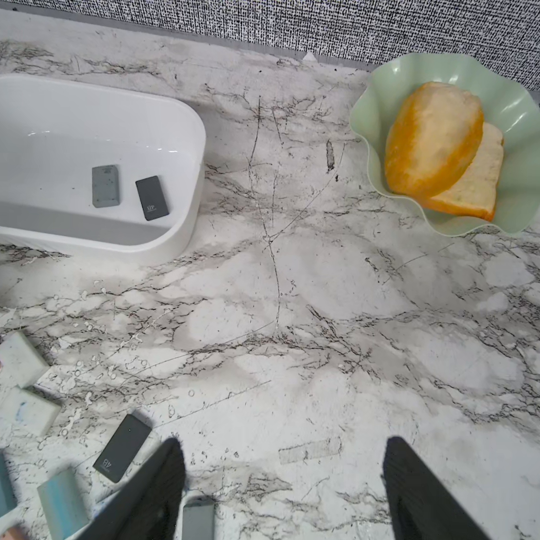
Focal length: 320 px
Suppose a hand presses on the camera-view right side of the black eraser at [115, 458] and shoves it sideways; will the black eraser at [115, 458] go away from the gripper or toward the gripper?
=> away from the gripper
Of the black eraser at [115, 458] or the pale matte rectangular eraser at [23, 363], which one would someone be wrong to call the one on the right in this photo?
=> the pale matte rectangular eraser
Would a person facing the camera need to reach to their right to get the green dish at [529, 174]?
=> no
Which image direction, right or left, takes a centred tool away from the pale matte rectangular eraser at [23, 363]?
=> right
